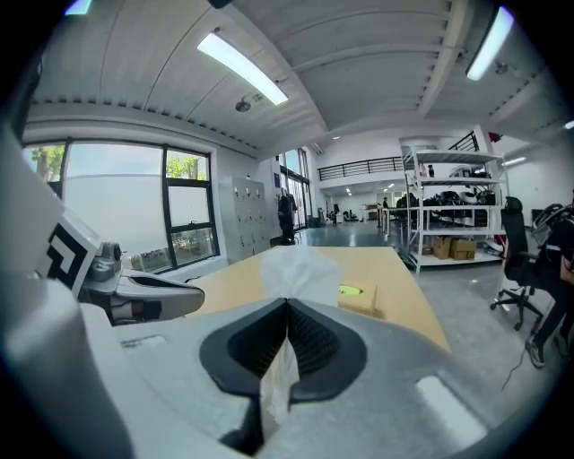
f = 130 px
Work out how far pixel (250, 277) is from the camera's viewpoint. 66 centimeters
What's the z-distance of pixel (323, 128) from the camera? 215 centimeters
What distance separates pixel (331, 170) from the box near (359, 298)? 526 centimeters
